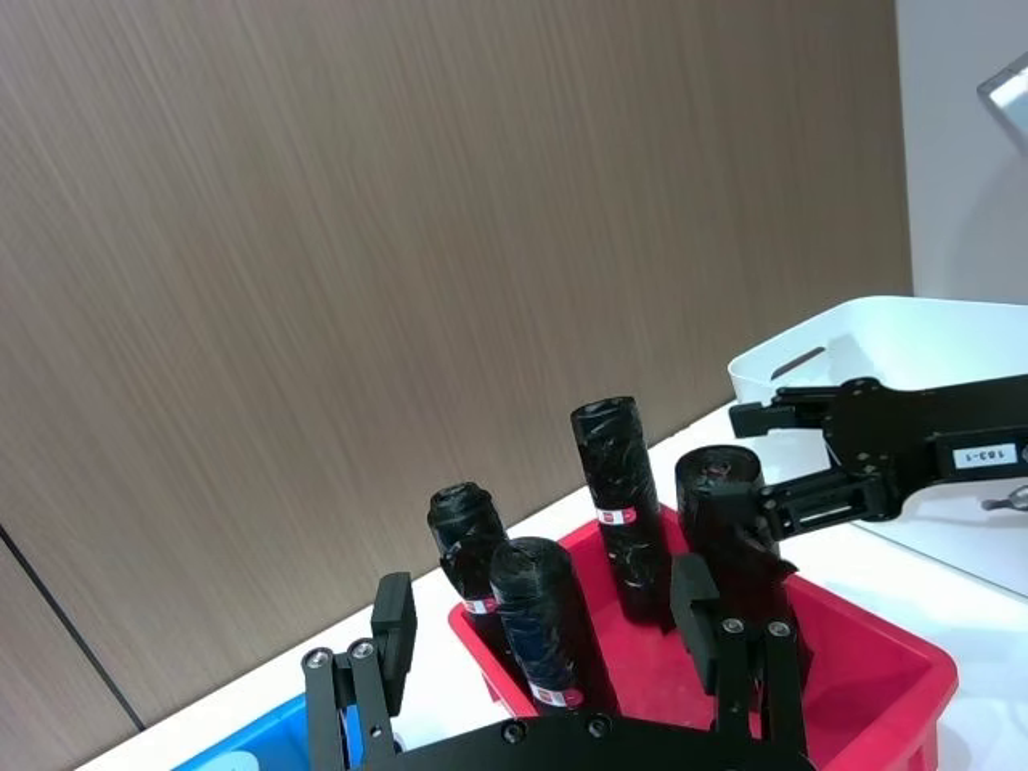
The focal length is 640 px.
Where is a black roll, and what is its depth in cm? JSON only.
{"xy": [543, 611], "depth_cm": 29.0}
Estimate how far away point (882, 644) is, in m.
0.32
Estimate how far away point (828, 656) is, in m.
0.36
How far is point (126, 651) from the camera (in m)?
0.50
